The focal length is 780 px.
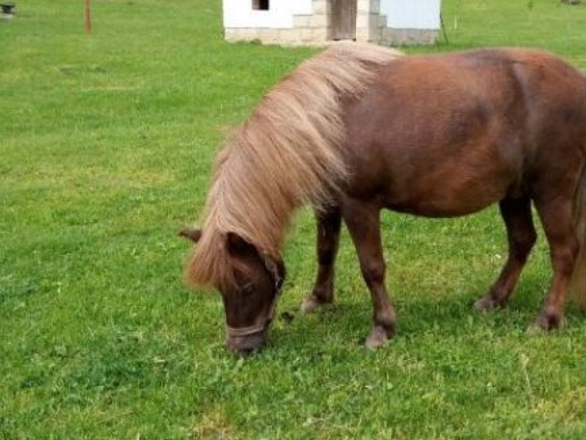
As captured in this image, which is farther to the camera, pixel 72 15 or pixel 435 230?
pixel 72 15

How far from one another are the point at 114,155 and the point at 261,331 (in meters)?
5.54

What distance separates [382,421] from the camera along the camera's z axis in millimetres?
3377

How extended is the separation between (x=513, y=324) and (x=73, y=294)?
2726 millimetres

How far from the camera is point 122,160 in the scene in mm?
8797

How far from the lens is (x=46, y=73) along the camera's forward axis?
14.7 metres

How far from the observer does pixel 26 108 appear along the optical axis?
11.9 m

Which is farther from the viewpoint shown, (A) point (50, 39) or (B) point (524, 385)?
(A) point (50, 39)

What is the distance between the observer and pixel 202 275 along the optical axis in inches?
149

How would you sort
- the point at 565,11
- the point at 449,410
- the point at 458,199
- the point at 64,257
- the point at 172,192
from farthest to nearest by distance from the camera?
the point at 565,11
the point at 172,192
the point at 64,257
the point at 458,199
the point at 449,410

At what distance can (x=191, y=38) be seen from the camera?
20022 millimetres

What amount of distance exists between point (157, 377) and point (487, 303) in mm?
1948

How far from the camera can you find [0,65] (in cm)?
1554

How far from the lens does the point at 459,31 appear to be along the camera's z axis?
22853 mm

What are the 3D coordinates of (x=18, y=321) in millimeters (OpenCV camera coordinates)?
(-1580, 584, 4700)

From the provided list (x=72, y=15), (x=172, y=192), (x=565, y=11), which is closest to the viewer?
(x=172, y=192)

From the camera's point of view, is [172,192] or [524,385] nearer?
[524,385]

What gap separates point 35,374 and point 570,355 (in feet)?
8.70

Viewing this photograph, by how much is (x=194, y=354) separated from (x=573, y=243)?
2.12 meters

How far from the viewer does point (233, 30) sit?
21.3 metres

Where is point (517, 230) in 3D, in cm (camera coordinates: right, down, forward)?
(133, 6, 458)

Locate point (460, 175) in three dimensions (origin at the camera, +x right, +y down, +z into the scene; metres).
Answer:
(0.87, -0.23, 4.00)

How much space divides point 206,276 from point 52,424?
3.01 ft
